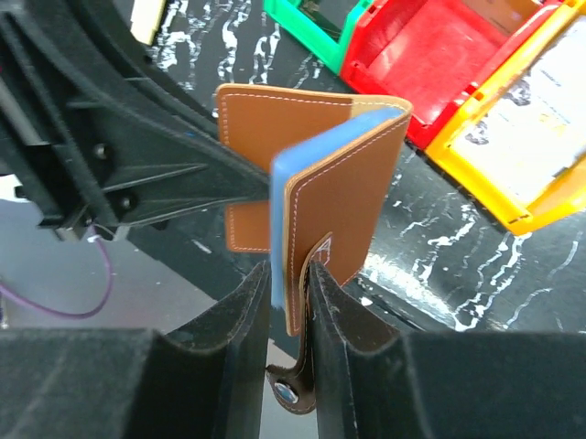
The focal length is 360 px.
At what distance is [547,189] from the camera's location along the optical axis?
34.1cm

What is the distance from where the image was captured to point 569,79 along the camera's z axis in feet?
1.019

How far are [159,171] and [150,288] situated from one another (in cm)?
40.6

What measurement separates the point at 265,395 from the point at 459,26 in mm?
489

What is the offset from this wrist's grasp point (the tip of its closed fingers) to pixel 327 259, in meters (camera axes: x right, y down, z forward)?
(0.017, -0.004, 0.012)

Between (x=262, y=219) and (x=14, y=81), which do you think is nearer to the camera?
(x=14, y=81)

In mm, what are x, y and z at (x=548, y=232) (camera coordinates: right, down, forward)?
(251, 9, 351)

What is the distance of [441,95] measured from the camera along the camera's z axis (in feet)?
1.222

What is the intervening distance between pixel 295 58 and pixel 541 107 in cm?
26.4

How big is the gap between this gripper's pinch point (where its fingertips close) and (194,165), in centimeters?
6.6

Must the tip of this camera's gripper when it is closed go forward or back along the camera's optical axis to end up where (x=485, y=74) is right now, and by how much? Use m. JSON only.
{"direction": "forward", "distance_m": 0.142}

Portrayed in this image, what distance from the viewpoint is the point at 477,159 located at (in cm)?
36.0

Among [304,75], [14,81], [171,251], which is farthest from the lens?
[171,251]

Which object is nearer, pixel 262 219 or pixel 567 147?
pixel 262 219

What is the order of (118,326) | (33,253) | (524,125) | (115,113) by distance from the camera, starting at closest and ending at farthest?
1. (115,113)
2. (524,125)
3. (118,326)
4. (33,253)

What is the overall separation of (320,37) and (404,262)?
0.257 metres

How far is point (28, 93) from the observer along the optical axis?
13.0 centimetres

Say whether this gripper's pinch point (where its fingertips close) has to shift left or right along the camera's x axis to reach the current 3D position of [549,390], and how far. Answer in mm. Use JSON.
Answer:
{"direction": "right", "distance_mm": 23}

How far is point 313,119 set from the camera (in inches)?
6.20

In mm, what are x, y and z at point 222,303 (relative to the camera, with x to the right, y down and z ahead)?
(-19, 22, 98)

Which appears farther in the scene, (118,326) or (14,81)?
(118,326)

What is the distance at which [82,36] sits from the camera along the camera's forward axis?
0.434ft

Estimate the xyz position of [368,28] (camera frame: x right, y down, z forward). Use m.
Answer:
(0.069, -0.179, 0.328)

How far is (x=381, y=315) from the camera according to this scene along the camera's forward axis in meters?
0.415

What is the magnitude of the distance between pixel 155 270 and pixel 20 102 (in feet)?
1.370

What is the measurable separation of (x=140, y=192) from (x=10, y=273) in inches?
24.96

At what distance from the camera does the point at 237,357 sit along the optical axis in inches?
2.82
